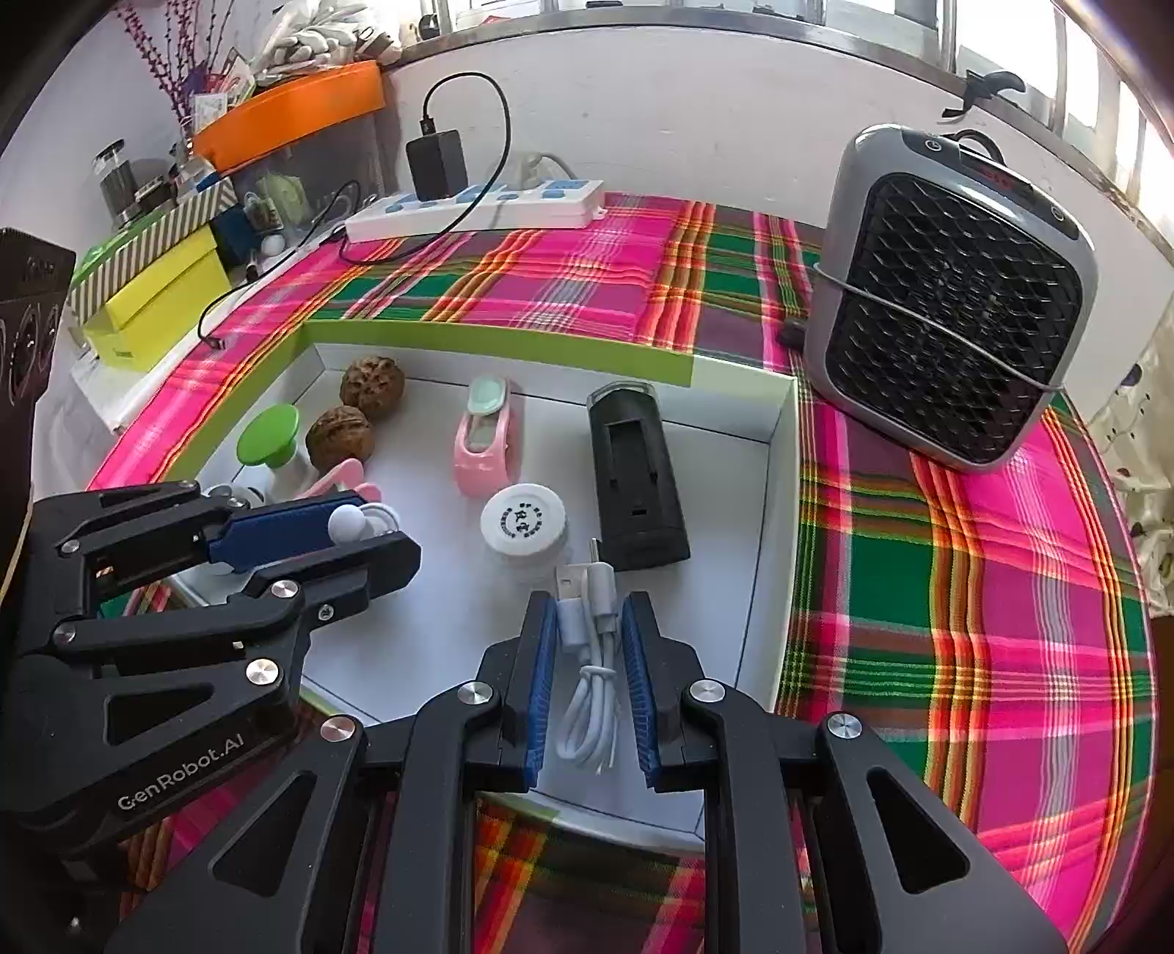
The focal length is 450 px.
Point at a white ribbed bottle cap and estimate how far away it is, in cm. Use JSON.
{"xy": [523, 523], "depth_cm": 13.3}
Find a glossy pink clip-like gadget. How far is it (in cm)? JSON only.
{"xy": [483, 434], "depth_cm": 15.5}
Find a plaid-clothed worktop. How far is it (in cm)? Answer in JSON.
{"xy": [916, 587], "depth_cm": 12.9}
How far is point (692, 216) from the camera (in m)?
0.337
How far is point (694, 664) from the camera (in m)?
0.089
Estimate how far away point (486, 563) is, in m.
0.146
